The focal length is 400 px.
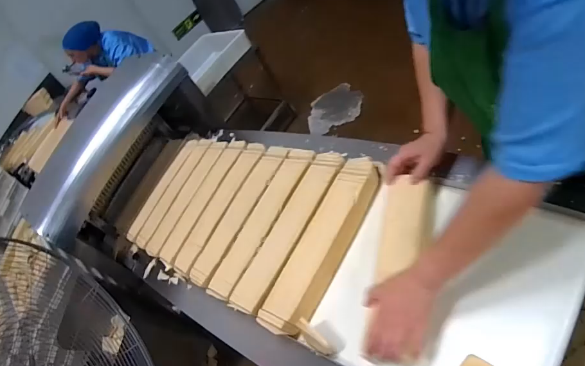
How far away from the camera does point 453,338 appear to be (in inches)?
21.56

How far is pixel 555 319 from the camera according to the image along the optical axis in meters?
0.48

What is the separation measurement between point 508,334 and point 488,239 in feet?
0.64

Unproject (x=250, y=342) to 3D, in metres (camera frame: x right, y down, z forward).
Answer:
(-0.094, 0.313, 0.747)

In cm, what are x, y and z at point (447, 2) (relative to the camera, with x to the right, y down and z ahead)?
(19.4, -26.5, 48.6)

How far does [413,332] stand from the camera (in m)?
0.53

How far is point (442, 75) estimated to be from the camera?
24.15 inches

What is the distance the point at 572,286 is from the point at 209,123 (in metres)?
1.37

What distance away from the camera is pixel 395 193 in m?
0.71

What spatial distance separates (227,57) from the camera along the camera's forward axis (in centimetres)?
206.0

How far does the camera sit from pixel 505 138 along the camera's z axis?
39.8 cm

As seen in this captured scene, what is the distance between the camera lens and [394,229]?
654 mm

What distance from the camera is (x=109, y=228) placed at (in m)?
1.35

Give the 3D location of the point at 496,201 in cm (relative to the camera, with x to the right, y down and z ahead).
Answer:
(23.7, 1.5, 42.0)
